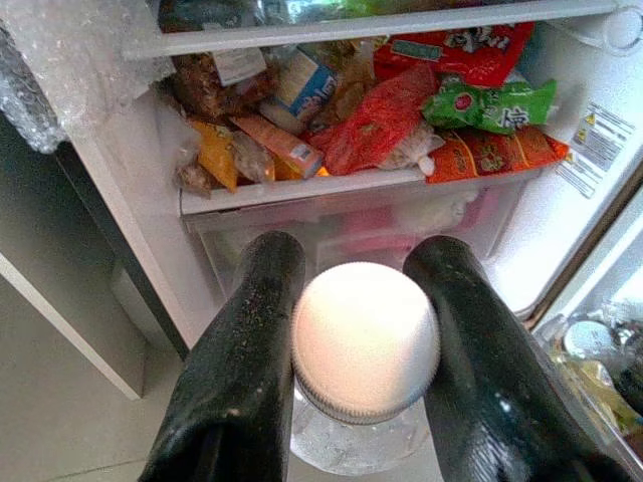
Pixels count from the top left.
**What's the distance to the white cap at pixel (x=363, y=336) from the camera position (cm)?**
The camera is 7.4 centimetres from the white cap at pixel (x=363, y=336).

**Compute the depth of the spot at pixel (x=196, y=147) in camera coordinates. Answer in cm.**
Estimated at 53.9 centimetres.

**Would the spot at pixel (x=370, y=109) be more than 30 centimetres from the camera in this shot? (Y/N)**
Y.

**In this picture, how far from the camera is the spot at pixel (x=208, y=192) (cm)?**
I'd say 56.1 centimetres.

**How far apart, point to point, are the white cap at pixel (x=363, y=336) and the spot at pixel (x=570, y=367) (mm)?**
About 709 millimetres.

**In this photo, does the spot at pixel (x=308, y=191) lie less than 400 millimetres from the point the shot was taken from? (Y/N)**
N.

